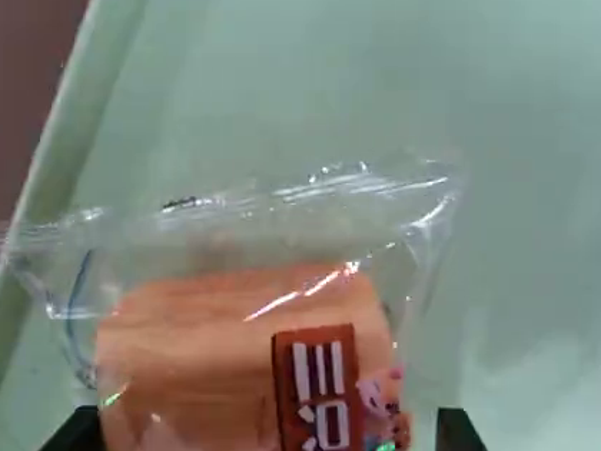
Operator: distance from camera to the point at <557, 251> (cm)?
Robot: 16.7cm.
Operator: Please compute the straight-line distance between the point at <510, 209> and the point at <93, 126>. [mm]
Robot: 122mm.
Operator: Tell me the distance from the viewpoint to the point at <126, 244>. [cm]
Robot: 16.1cm.
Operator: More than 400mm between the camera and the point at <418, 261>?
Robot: No.
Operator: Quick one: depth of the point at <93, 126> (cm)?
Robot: 15.4cm.
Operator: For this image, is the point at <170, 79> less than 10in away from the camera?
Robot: Yes.
